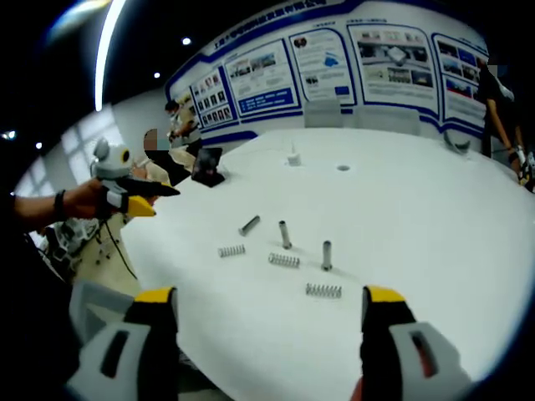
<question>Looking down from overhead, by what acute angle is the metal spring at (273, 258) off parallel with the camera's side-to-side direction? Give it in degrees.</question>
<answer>24</answer>
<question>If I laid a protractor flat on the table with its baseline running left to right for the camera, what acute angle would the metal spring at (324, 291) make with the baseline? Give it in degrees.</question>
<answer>19</answer>
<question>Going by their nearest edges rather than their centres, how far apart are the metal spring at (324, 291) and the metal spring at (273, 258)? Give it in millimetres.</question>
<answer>45</answer>
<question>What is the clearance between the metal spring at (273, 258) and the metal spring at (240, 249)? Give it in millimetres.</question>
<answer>54</answer>
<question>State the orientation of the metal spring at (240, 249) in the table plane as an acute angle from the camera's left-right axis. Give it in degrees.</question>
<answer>5</answer>
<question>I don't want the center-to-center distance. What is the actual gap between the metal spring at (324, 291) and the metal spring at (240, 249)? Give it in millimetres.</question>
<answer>142</answer>
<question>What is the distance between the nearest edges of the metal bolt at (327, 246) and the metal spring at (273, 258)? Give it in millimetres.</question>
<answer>37</answer>
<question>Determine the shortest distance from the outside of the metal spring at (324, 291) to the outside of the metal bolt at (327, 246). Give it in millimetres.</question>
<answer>27</answer>
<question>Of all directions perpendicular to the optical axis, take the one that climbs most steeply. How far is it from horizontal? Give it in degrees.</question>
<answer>58</answer>
